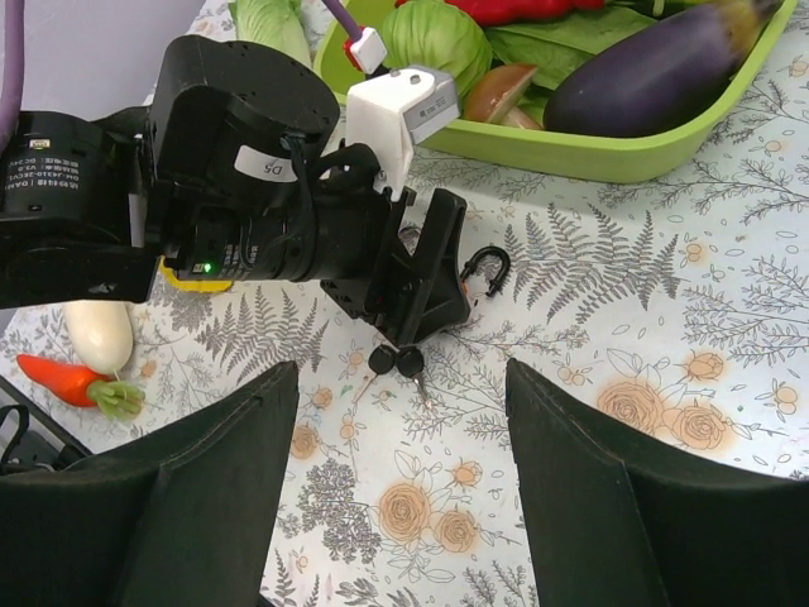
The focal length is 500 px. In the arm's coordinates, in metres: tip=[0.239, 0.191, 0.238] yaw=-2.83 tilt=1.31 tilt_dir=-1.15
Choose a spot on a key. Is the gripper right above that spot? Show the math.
Key: pixel (383, 357)
Where the gripper would land: (535, 459)
Error right in the image ≈ -0.112 m
Error up in the image ≈ 0.085 m
Image right, in the arm's axes = (cos(yaw), sin(yaw)) = (cos(-2.83), sin(-2.83)) = (-0.952, -0.307)
Image up, in the arm's axes = (-sin(yaw), cos(yaw)) = (0.307, -0.952)
Move = error right × image right + error up × image up = -0.112 × (-0.952, -0.307) + 0.085 × (0.307, -0.952) = (0.133, -0.047) m
New position = tip + move = (0.239, 0.191) + (0.133, -0.047) = (0.372, 0.144) m
Distance to move = √(0.133² + (-0.047)²) = 0.141 m
Lined up (within 0.02 m)? 0.141 ≥ 0.02, so no
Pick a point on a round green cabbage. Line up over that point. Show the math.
Round green cabbage: pixel (427, 32)
Where the gripper would land: (535, 459)
Error right in the image ≈ -0.031 m
Error up in the image ≈ 0.311 m
Image right, in the arm's axes = (cos(yaw), sin(yaw)) = (cos(-2.83), sin(-2.83)) = (-0.952, -0.307)
Image up, in the arm's axes = (-sin(yaw), cos(yaw)) = (0.307, -0.952)
Move = error right × image right + error up × image up = -0.031 × (-0.952, -0.307) + 0.311 × (0.307, -0.952) = (0.125, -0.287) m
New position = tip + move = (0.239, 0.191) + (0.125, -0.287) = (0.364, -0.096) m
Distance to move = √(0.125² + (-0.287)²) = 0.313 m
Lined up before the move (within 0.02 m)? 0.313 ≥ 0.02, so no
